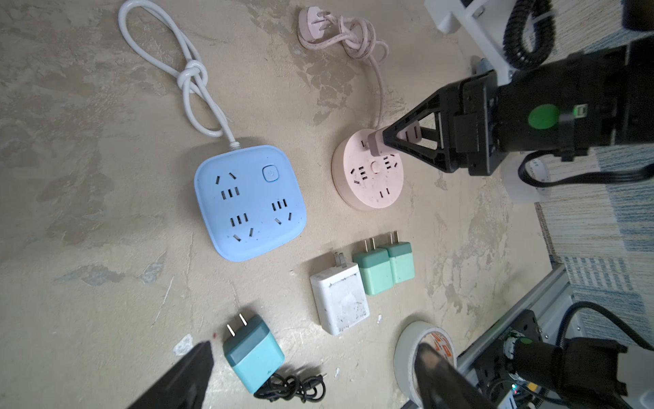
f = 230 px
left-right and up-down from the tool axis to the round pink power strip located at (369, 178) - right by 0.074 m / down by 0.023 m
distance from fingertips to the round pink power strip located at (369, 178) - 0.224 m
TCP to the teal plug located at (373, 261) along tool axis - 0.155 m
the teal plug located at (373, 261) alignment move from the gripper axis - right by 0.075 m / down by 0.103 m
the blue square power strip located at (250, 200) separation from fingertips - 0.150 m
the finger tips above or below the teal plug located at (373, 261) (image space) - below
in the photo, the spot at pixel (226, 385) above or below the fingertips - below
